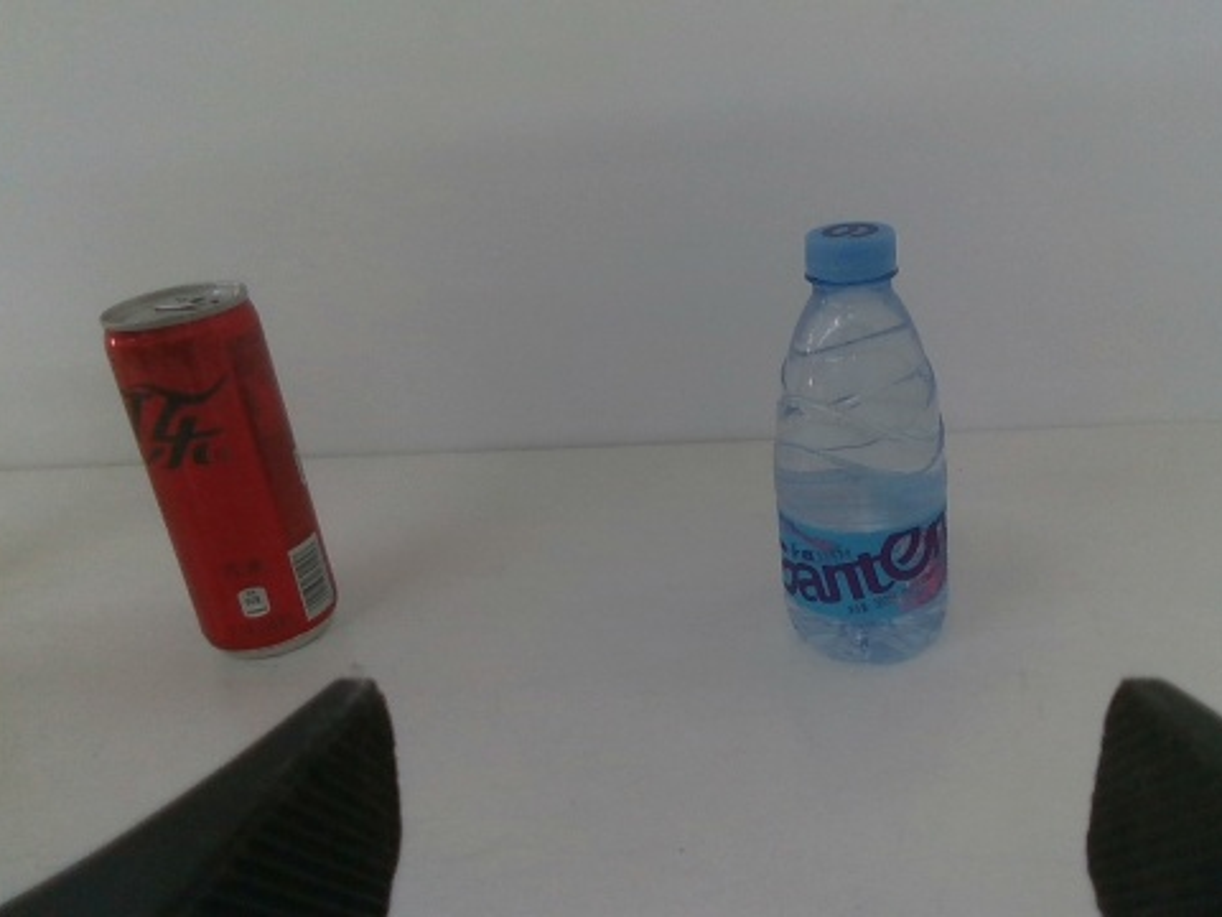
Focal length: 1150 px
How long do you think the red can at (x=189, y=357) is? Around 6.1 inches.
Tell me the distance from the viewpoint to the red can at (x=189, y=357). Around 16.7 inches.
